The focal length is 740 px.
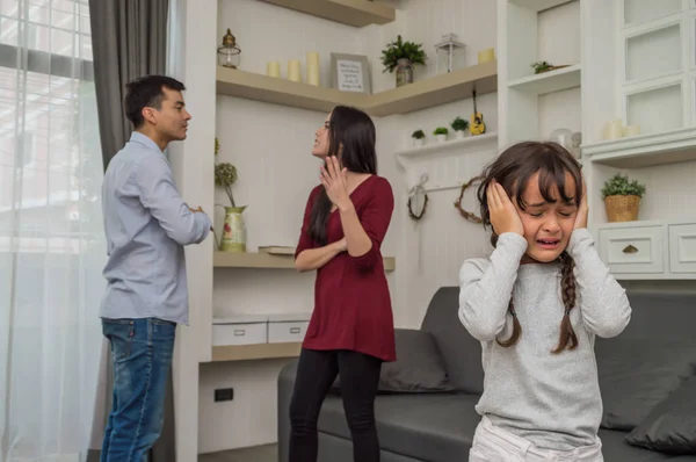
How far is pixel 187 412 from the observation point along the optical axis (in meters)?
3.31

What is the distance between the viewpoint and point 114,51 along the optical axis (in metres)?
3.21

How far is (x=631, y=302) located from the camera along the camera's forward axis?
2600 millimetres

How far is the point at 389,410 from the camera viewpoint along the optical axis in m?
2.67

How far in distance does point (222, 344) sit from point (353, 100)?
151 centimetres

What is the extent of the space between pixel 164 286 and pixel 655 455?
1.48m

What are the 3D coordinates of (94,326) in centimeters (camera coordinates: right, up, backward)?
(-110, -41, -320)

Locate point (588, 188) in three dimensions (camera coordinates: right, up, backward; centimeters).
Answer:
(93, 16, -285)

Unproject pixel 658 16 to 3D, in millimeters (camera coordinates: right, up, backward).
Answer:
(1222, 843, -2920)

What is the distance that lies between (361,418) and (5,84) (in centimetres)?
205

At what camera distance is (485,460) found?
1223 millimetres

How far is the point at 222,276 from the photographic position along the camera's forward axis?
3.80m

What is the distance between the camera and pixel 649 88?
2885 millimetres

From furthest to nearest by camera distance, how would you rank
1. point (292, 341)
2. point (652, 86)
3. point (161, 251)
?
point (292, 341) > point (652, 86) > point (161, 251)

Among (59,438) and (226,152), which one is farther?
(226,152)

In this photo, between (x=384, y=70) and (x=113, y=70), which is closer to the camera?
(x=113, y=70)

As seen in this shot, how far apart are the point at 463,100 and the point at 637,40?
1.09m

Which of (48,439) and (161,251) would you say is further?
(48,439)

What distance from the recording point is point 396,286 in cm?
417

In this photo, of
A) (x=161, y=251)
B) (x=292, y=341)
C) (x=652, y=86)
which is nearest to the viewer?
(x=161, y=251)

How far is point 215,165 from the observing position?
12.3 feet

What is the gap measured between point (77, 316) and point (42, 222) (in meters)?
0.42

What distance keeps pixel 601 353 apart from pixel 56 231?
7.25ft
